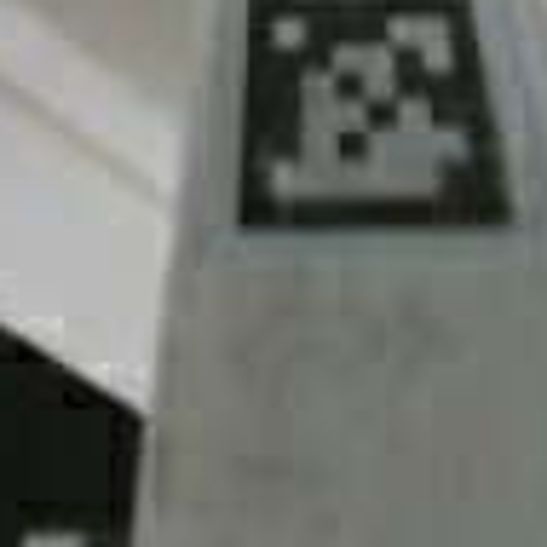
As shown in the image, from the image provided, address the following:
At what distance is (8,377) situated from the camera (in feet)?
0.55

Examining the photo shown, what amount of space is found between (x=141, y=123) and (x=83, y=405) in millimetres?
60

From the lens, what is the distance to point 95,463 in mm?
172

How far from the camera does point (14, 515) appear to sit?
0.587ft

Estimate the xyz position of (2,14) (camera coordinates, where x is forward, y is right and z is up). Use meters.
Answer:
(0.112, -0.033, 0.018)

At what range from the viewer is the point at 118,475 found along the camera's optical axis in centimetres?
17.2

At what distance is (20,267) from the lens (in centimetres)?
12.5

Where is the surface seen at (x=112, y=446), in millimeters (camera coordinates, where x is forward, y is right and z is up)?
(170, -29, -18)

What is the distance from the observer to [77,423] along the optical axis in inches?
6.65

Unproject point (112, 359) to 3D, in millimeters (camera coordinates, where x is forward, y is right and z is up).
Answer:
(128, -22, -7)

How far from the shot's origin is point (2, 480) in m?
0.18

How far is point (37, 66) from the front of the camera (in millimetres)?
114

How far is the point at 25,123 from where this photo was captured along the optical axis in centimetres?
11.7
